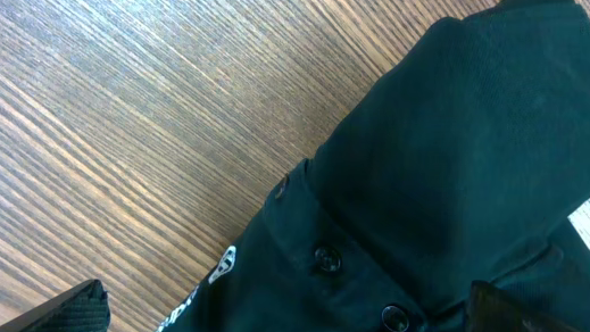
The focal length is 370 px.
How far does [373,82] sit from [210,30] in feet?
0.263

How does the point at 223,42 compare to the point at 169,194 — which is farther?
the point at 169,194

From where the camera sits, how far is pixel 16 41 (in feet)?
0.532

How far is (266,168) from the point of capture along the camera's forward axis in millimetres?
194

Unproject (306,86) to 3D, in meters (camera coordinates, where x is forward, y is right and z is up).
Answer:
(0.179, 0.005, 0.038)

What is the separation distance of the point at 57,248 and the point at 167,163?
0.280ft

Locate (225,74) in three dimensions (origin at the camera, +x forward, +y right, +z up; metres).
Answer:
(0.174, -0.033, 0.043)

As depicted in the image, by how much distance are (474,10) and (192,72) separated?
0.439 feet

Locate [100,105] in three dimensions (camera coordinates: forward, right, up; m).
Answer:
(0.176, -0.094, 0.029)

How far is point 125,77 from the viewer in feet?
0.563

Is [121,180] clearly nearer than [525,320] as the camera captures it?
No

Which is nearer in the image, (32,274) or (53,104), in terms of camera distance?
(53,104)

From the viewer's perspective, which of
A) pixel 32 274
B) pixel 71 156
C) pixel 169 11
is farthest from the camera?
pixel 32 274

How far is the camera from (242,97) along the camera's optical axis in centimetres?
17.9

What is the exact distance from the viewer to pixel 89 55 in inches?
6.55

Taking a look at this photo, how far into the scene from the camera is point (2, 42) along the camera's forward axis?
0.531 ft

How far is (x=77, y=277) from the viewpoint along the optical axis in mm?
214

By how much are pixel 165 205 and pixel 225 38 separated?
94mm

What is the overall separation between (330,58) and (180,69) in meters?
0.071

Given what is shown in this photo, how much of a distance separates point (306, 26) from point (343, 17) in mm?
17

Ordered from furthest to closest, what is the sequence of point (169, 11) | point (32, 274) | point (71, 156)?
1. point (32, 274)
2. point (71, 156)
3. point (169, 11)

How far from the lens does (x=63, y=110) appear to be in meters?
0.175

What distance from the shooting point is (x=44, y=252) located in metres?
0.206
